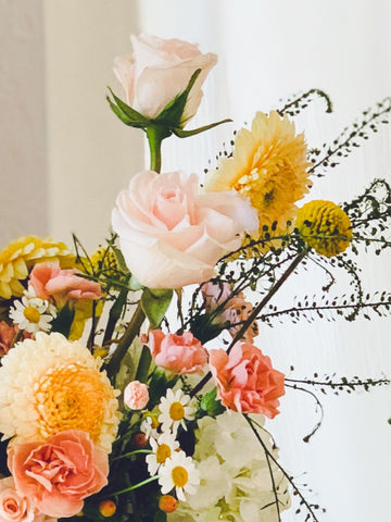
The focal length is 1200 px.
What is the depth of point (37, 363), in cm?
63.6
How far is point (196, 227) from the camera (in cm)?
62.3
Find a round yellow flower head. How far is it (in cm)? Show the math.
Pixel: (266, 170)
Edges: (265, 114), (274, 245)
Span in pixels = √((274 − 265)² + (245 − 114)²) = 131 px
Physical span ≈ 7.4 cm
Distance from the camera = focal length × physical span / span in pixels = 1200 × 7.4 / 131 = 67.8 cm
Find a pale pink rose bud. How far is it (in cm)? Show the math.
Pixel: (162, 74)
Edges: (117, 76), (210, 70)
Span in pixels = √((210 − 117)² + (76 − 70)²) = 93 px
Physical span ≈ 5.2 cm
Distance from the camera = focal length × physical span / span in pixels = 1200 × 5.2 / 93 = 67.1 cm
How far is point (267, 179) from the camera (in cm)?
67.1
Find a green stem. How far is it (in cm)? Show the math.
Pixel: (254, 314)
Edges: (191, 396), (305, 250)
Span in pixels = √((305 − 191)² + (396 − 250)²) = 185 px
Physical span ≈ 10.7 cm
Distance from the camera = focal length × physical span / span in pixels = 1200 × 10.7 / 185 = 69.4 cm
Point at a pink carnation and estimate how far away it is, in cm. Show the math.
Pixel: (59, 471)
Edges: (12, 473), (108, 469)
Span in pixels = √((108 − 12)² + (473 − 469)²) = 96 px
Physical span ≈ 5.0 cm
Distance from the camera = focal length × physical span / span in pixels = 1200 × 5.0 / 96 = 62.5 cm
